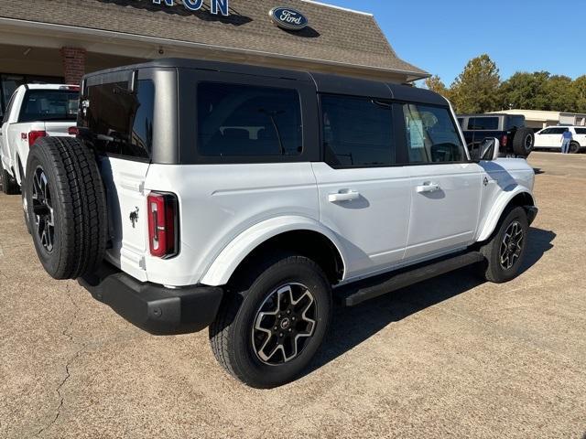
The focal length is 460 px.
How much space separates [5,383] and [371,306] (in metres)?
2.82

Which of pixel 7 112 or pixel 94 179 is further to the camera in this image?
pixel 7 112

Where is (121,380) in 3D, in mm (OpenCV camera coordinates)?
(-1082, 1019, 2883)

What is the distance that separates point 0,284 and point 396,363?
3697mm

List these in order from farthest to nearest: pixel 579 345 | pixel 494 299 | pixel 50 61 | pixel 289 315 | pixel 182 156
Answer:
1. pixel 50 61
2. pixel 494 299
3. pixel 579 345
4. pixel 289 315
5. pixel 182 156

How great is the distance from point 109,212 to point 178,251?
0.65 meters

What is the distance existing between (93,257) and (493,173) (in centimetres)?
357

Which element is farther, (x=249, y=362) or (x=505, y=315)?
(x=505, y=315)

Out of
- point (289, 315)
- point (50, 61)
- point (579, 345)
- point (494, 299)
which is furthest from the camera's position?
point (50, 61)

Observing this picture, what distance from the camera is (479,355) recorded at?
3299 millimetres

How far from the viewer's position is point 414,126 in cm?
367

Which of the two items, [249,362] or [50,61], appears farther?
[50,61]

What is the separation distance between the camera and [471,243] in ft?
14.4

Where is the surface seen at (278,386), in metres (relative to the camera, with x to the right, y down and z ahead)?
(-0.09, 1.06, 2.89)

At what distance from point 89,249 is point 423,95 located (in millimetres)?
2793

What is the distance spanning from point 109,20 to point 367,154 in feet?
33.6

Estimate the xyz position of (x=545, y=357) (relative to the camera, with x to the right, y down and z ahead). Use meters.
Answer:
(1.82, 0.99, 3.30)

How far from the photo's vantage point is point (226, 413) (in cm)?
260

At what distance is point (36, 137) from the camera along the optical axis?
6.01 metres

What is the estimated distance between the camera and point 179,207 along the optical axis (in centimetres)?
233

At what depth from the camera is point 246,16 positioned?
47.6 feet

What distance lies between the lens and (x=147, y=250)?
245 centimetres

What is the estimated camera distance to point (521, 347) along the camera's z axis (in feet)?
11.2
